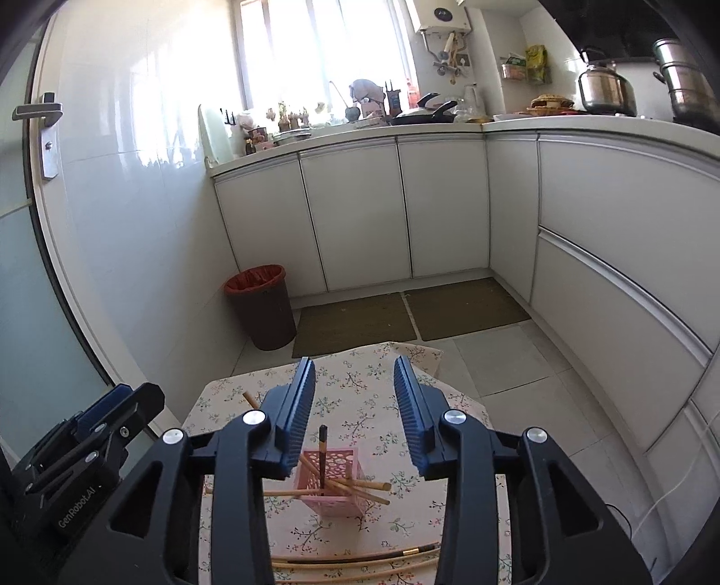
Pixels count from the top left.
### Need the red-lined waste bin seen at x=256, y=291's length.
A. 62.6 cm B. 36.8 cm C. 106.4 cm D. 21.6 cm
B.

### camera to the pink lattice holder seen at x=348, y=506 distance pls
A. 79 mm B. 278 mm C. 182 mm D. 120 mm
B.

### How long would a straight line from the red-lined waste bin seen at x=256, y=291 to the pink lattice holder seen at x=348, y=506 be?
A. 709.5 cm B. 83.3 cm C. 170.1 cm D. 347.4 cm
B.

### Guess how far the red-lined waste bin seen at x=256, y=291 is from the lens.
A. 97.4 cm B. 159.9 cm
A.

